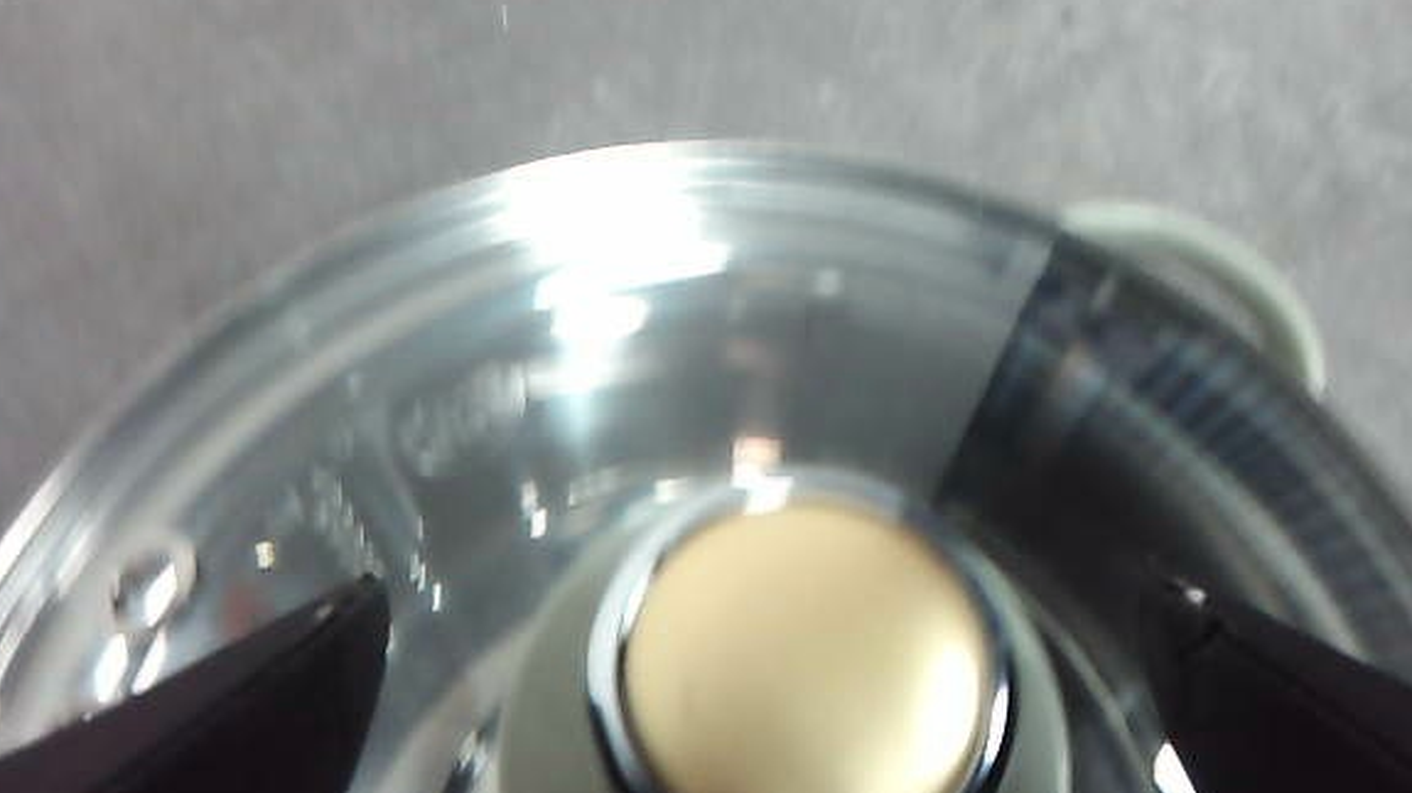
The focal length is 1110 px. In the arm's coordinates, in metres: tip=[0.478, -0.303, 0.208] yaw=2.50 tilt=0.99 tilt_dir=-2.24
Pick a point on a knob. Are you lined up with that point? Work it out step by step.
Knob: at (809, 686)
Where the gripper would land, going straight down: (764, 605)
Offset right in the picture ≈ 0.004 m
Offset up in the picture ≈ -0.012 m
Picture right, in the arm's axes = (cos(yaw), sin(yaw)) = (cos(2.50), sin(2.50)) = (-0.801, 0.598)
Picture up, in the arm's axes = (-sin(yaw), cos(yaw)) = (-0.598, -0.801)
Move = offset right × picture right + offset up × picture up = 0.004 × (-0.801, 0.598) + (-0.012) × (-0.598, -0.801) = (0.004, 0.012) m
Goal = tip + move = (0.478, -0.303) + (0.004, 0.012) = (0.482, -0.291) m
Length of the move = √(0.004² + 0.012²) = 0.013 m
Lined up (within 0.02 m)? 0.013 < 0.02, so yes
